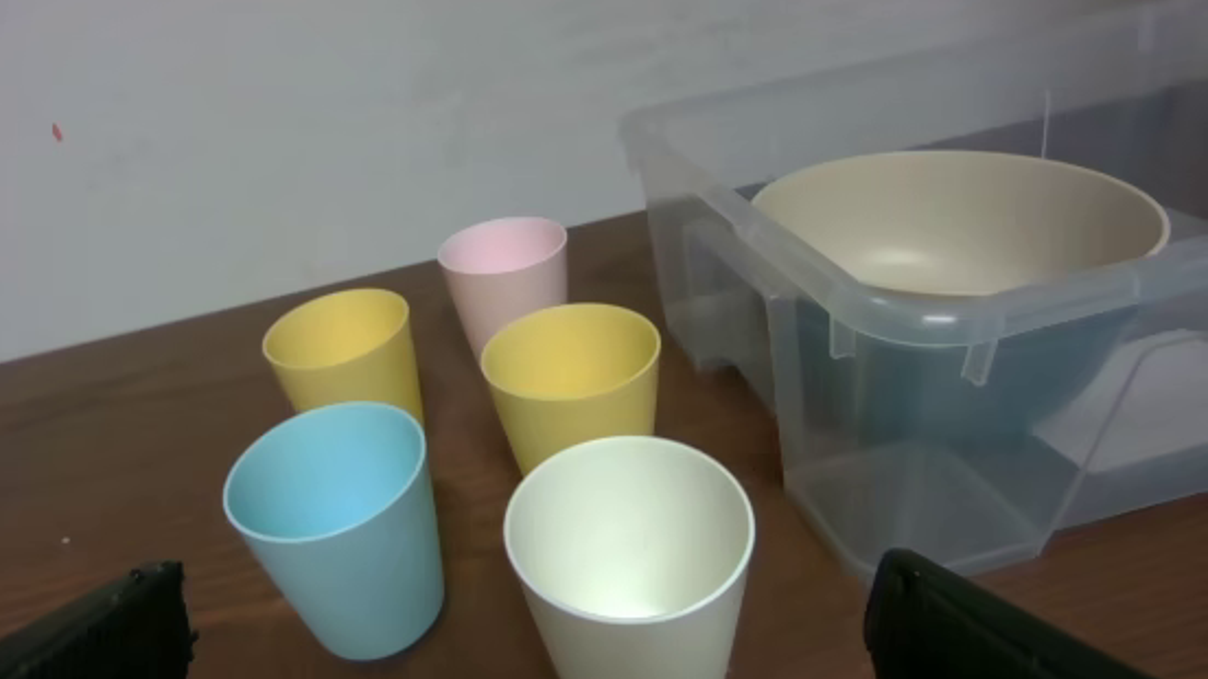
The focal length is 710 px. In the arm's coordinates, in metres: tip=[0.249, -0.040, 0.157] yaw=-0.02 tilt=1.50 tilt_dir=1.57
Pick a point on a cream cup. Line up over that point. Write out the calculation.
Cream cup: pixel (629, 581)
Going straight down, the gripper lands: below the image
Offset right in the image: about 0.025 m
Offset up in the image: about 0.129 m
Image right, in the arm's axes = (cos(yaw), sin(yaw)) = (cos(-0.02), sin(-0.02)) = (1.000, -0.020)
Image up, in the arm's axes = (-sin(yaw), cos(yaw)) = (0.020, 1.000)
Move = offset right * image right + offset up * image up = 0.025 * (1.000, -0.020) + 0.129 * (0.020, 1.000) = (0.028, 0.129) m
Target = tip + move = (0.249, -0.040) + (0.028, 0.129) = (0.277, 0.089) m
Length of the move = sqrt(0.028^2 + 0.129^2) = 0.132 m
Already lined up (within 0.02 m)? 0.132 >= 0.02, so no
